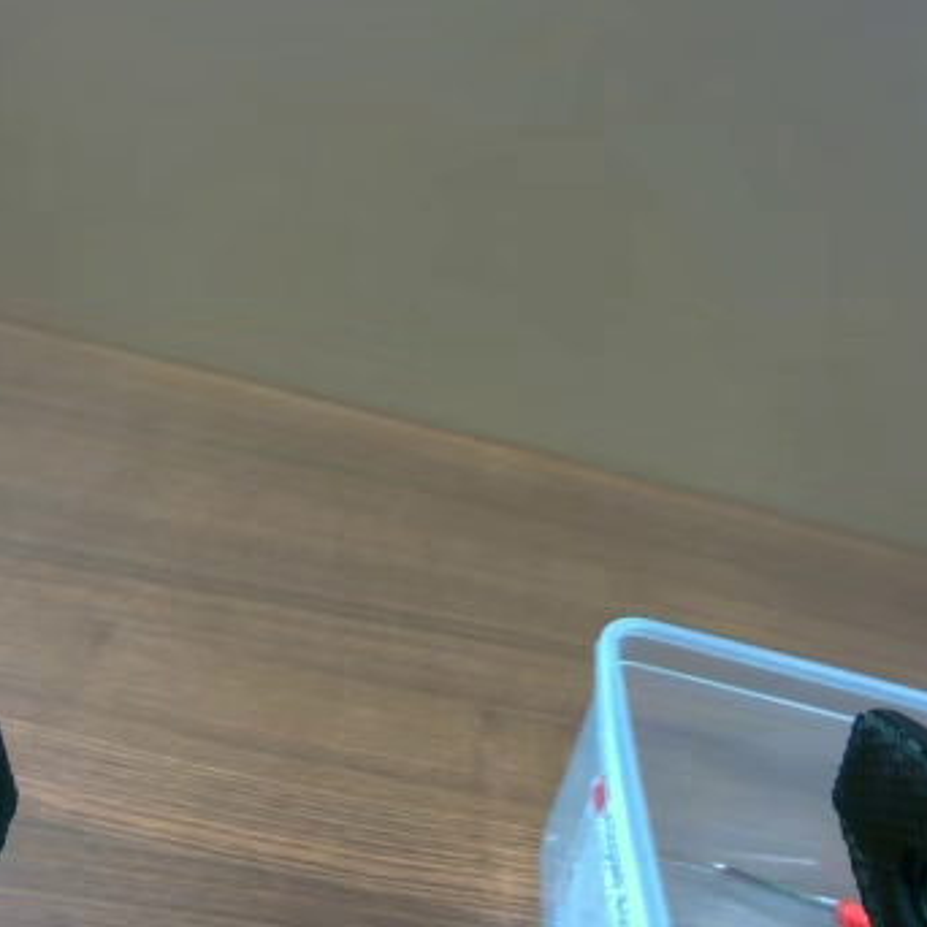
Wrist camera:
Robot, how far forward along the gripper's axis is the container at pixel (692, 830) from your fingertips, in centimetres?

16.4 centimetres

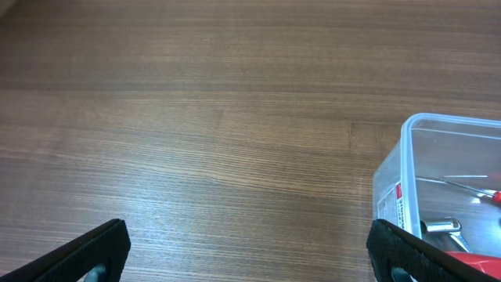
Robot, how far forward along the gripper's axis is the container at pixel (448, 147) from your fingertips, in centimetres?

12.8 centimetres

